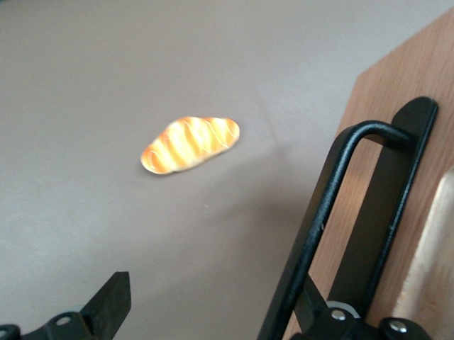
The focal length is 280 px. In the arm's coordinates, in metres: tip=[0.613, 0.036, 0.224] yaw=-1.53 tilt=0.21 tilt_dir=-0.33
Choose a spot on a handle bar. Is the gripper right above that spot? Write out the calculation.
Handle bar: pixel (320, 212)
Where the gripper would land: (207, 215)
Gap right in the picture ≈ 0.050 m
Gap up in the picture ≈ 0.034 m
Picture right, in the arm's axes = (cos(yaw), sin(yaw)) = (cos(-1.53), sin(-1.53)) = (0.041, -0.999)
Picture up, in the arm's axes = (-sin(yaw), cos(yaw)) = (0.999, 0.041)
Move = gap right × picture right + gap up × picture up = 0.050 × (0.041, -0.999) + 0.034 × (0.999, 0.041) = (0.036, -0.049) m
Target = tip + move = (0.613, 0.036) + (0.036, -0.049) = (0.649, -0.013) m
Length of the move = √(0.036² + (-0.049)²) = 0.061 m
Lined up (within 0.02 m)? 0.061 ≥ 0.02, so no
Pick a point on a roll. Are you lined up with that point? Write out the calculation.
Roll: pixel (189, 144)
Where the gripper would land: (207, 215)
Gap right in the picture ≈ -0.022 m
Gap up in the picture ≈ 0.097 m
Picture right, in the arm's axes = (cos(yaw), sin(yaw)) = (cos(-1.53), sin(-1.53)) = (0.041, -0.999)
Picture up, in the arm's axes = (-sin(yaw), cos(yaw)) = (0.999, 0.041)
Move = gap right × picture right + gap up × picture up = -0.022 × (0.041, -0.999) + 0.097 × (0.999, 0.041) = (0.096, 0.026) m
Target = tip + move = (0.613, 0.036) + (0.096, 0.026) = (0.709, 0.062) m
Length of the move = √(0.096² + 0.026²) = 0.099 m
Lined up (within 0.02 m)? 0.099 ≥ 0.02, so no
